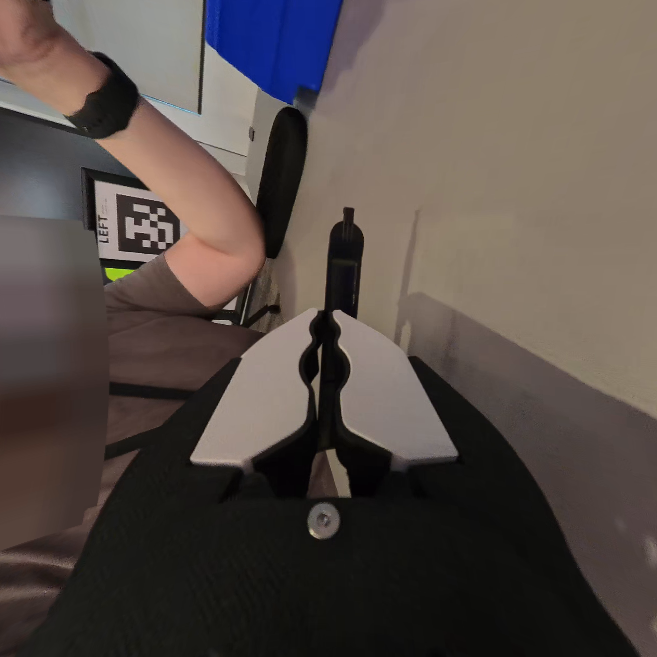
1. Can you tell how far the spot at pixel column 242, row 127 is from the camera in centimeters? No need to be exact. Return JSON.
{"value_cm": 238}
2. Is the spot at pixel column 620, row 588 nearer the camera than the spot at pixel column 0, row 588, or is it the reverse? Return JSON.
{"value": "spot at pixel column 620, row 588"}
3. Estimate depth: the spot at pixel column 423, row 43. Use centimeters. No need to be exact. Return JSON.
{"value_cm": 16}
